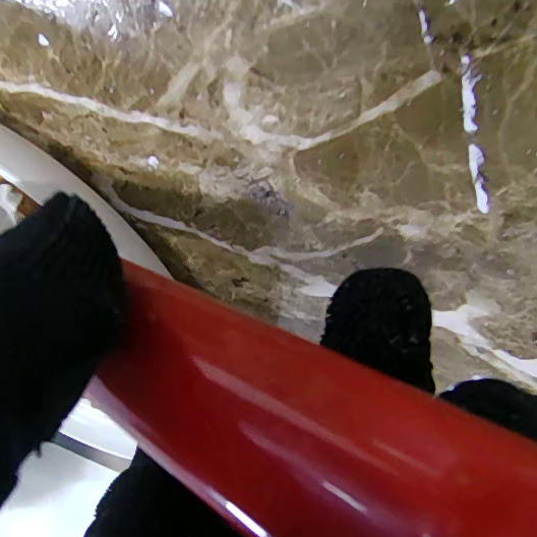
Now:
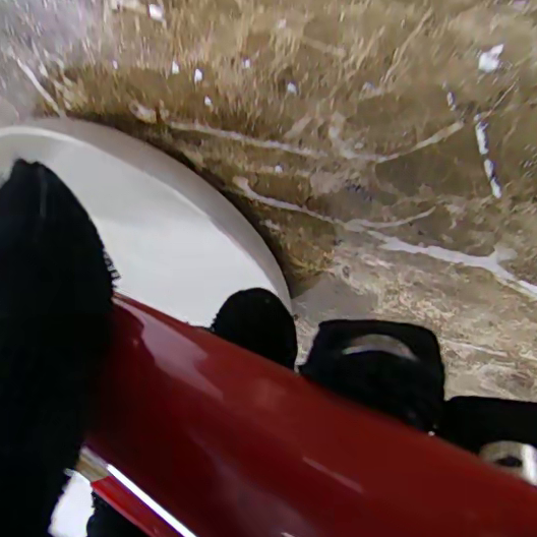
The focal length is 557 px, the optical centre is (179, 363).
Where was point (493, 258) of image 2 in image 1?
[462, 314]
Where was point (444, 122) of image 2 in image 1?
[410, 70]
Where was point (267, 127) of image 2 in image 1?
[133, 86]
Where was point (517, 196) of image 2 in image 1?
[514, 212]
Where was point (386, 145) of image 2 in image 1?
[313, 118]
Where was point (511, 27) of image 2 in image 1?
out of view
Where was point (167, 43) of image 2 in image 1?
out of view
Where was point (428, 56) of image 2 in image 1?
out of view
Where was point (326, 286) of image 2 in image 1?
hidden
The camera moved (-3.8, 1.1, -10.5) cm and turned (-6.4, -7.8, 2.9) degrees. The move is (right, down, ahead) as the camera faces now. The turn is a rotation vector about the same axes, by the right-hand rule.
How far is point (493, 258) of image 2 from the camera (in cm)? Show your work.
Same point in image 1: (462, 314)
Lens distortion: small
Without the rotation = (462, 314) rotated by (6.4, 7.8, -2.9) degrees = (567, 225)
Parallax in x = 567 − 493 = 74 px
Pixels from centre = 567 − 179 = 388 px
Depth = (focal length × move right − pixels from centre × move ahead) ÷ parallax = (557 × (-3.8) − 388 × (-10.5)) ÷ 74 = (-2116.6 − (-4074)) ÷ 74 = 1957.4 ÷ 74 = 26.5 cm
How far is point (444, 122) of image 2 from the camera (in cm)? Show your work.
Same point in image 1: (410, 70)
Lens distortion: small
Without the rotation = (410, 70) rotated by (6.4, 7.8, -2.9) degrees = (507, -56)
Parallax in y = -56 − 122 = -178 px
Pixels from centre = -56 − 363 = -419 px
Depth = (focal length × move down − pixels from centre × move ahead) ÷ parallax = (557 × 1.1 − (-419) × (-10.5)) ÷ (-178) = (612.7 − 4399.5) ÷ (-178) = -3786.8 ÷ (-178) = 21.3 cm
